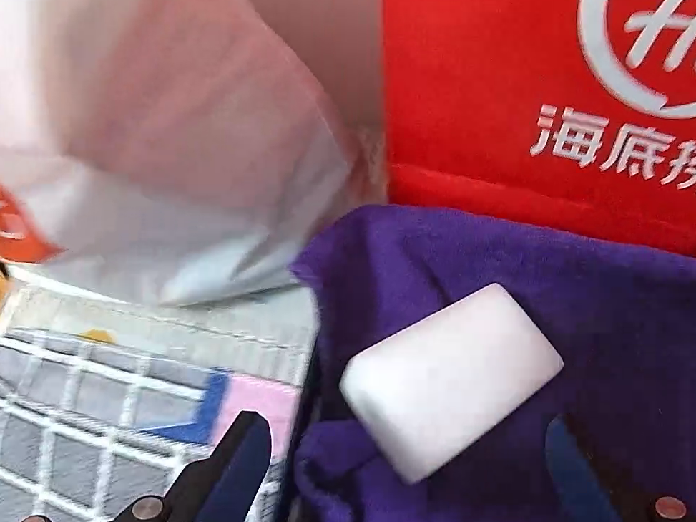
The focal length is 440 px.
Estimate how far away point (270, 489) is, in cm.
17.3
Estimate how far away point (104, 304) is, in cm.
21.4
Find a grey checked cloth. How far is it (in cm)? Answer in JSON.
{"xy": [40, 431], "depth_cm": 17.2}
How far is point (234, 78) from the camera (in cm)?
13.9
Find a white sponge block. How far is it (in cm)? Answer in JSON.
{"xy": [429, 389], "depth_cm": 15.7}
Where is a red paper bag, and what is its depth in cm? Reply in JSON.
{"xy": [639, 14], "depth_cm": 11.6}
